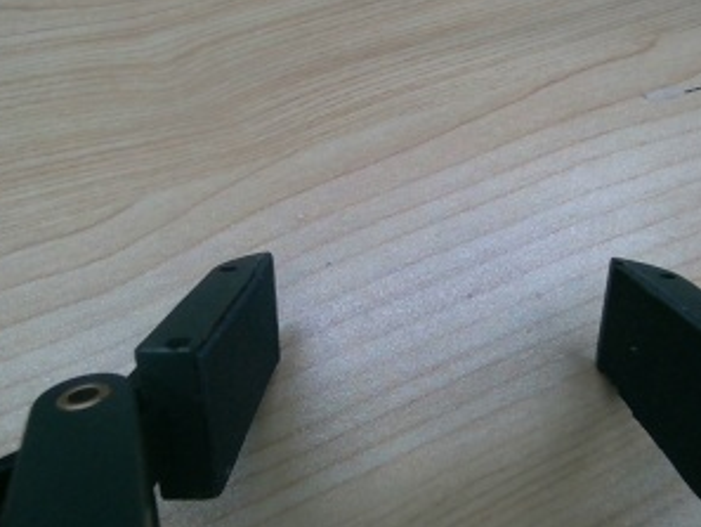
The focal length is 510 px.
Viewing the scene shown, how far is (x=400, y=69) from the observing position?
0.490 ft

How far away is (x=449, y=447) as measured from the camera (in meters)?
0.099

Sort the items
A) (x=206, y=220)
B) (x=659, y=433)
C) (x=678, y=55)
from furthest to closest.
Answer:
(x=678, y=55)
(x=206, y=220)
(x=659, y=433)

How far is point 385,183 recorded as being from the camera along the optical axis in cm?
13.0

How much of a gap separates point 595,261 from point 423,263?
0.041 metres

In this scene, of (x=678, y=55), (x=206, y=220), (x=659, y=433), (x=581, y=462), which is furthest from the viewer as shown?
(x=678, y=55)

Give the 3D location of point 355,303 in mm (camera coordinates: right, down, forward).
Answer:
(1, 9, 115)

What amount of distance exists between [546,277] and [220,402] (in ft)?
0.257

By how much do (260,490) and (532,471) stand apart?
5.2 cm

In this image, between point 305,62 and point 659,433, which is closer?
point 659,433

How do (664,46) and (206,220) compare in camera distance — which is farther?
(664,46)

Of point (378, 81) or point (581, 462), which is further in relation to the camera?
point (378, 81)

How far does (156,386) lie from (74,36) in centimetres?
14.0

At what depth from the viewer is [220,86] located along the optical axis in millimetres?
149

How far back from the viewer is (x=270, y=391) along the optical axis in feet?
0.352

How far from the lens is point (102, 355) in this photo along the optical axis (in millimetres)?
112

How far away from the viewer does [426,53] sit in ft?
0.499

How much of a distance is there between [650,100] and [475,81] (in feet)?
0.164

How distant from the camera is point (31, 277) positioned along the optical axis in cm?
12.2

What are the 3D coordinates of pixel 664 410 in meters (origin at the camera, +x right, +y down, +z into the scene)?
(0.048, 0.022, 0.074)

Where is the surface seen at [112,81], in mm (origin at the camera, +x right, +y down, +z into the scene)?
(-68, -52, 152)

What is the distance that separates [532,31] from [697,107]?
53 mm

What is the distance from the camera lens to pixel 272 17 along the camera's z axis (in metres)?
0.163
